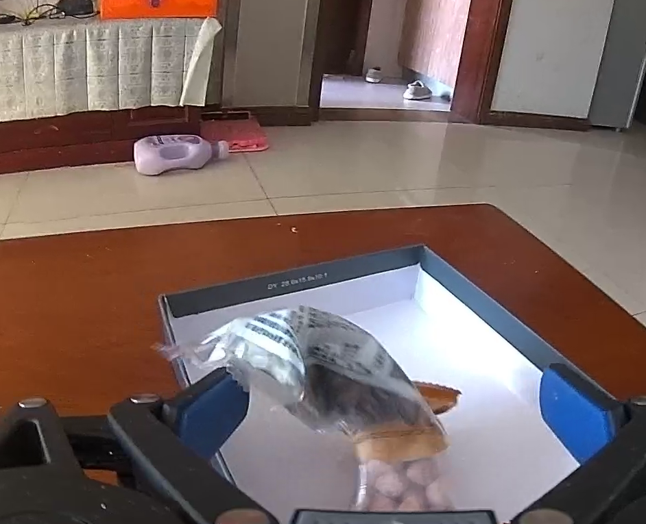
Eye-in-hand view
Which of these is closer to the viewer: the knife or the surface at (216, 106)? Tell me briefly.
No knife in view, so I can't say.

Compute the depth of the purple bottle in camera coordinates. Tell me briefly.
The purple bottle has a depth from the camera of 5.3 feet.

